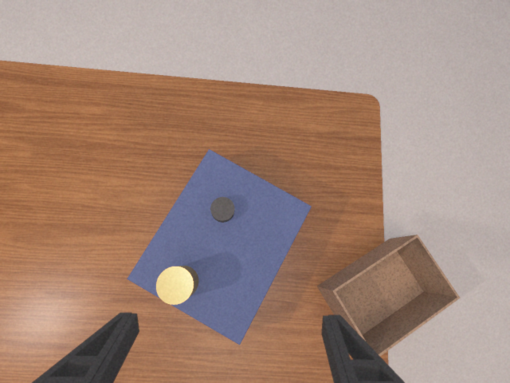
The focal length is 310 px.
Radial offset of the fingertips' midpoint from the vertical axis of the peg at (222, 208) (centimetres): 5.9
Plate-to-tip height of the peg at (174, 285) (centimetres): 3.5
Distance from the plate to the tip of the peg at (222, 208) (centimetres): 1.2
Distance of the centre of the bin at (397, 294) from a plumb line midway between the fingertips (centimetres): 13.3
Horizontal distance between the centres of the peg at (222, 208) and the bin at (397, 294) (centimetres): 15.4
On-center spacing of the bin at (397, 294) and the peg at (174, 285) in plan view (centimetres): 16.9
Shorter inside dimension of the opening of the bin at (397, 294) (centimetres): 5.5
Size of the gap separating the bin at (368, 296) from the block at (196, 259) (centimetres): 4.5
